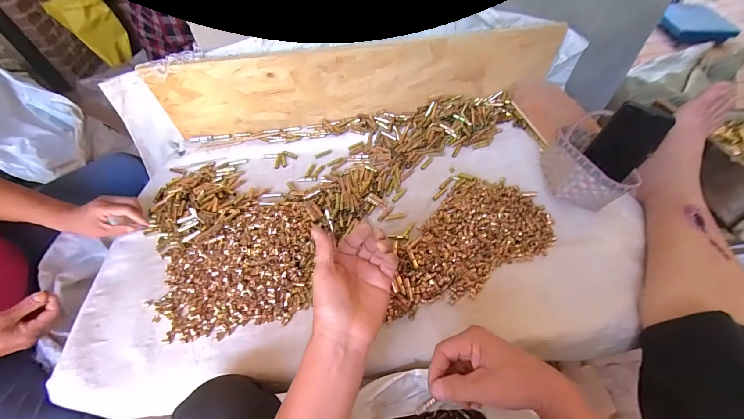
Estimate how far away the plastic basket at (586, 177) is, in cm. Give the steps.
Edges: (567, 125), (601, 209)
Actual size ≈ 15.2 cm
Size in pixels = √((601 − 567)² + (209 − 125)²) = 91 px
Focal length ≈ 320 px
Depth = focal length × actual size ÷ size in pixels = 320 × 15.2 ÷ 91 = 53.5 cm
